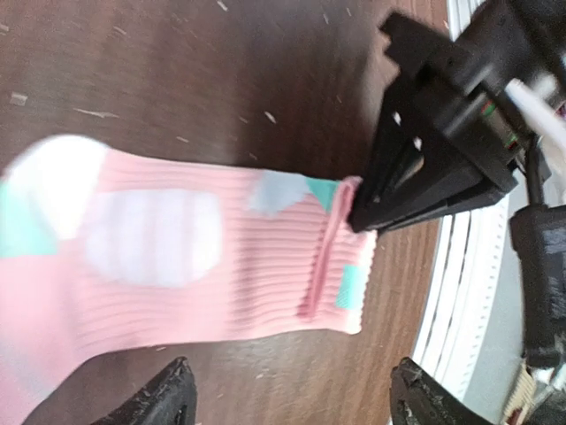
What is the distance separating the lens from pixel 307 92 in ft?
0.526

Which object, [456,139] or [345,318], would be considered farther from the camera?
[345,318]

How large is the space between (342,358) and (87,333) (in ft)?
0.500

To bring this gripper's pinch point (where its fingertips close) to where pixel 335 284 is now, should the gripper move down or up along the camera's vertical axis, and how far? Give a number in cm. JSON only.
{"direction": "up", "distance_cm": 1.8}

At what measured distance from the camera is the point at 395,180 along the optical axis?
14.8 cm

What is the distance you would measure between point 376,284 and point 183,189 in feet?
0.441

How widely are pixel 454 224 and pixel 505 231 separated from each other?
10.9 cm

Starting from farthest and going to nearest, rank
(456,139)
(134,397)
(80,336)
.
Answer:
(80,336), (456,139), (134,397)

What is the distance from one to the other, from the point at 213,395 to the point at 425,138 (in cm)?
16.6

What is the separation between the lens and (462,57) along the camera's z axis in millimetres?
71

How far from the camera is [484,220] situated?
24.9cm

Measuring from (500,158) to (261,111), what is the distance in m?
0.116

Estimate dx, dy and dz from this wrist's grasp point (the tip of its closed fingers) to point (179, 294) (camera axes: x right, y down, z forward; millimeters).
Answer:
(-53, -19, 36)

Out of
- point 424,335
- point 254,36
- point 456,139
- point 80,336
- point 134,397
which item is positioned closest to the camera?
point 134,397

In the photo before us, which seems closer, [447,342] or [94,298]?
[94,298]

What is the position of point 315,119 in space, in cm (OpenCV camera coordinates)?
(1.4, -5.8, 16.3)

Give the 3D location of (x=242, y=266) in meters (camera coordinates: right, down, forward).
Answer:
(-0.023, 0.022, 0.142)

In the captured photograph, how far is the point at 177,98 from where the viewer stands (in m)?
0.129

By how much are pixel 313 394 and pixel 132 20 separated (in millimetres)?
243

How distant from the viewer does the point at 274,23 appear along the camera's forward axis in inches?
5.86

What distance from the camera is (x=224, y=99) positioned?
0.458 feet

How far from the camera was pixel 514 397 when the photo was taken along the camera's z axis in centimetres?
34.6

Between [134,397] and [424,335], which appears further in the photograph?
[424,335]

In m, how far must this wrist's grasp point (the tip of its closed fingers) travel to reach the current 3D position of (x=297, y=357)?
0.078

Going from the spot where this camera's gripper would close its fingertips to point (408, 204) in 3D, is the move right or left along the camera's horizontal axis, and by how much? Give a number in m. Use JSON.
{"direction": "right", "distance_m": 0.050}

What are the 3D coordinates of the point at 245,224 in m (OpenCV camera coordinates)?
(-0.022, 0.001, 0.143)

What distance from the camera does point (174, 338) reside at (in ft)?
0.427
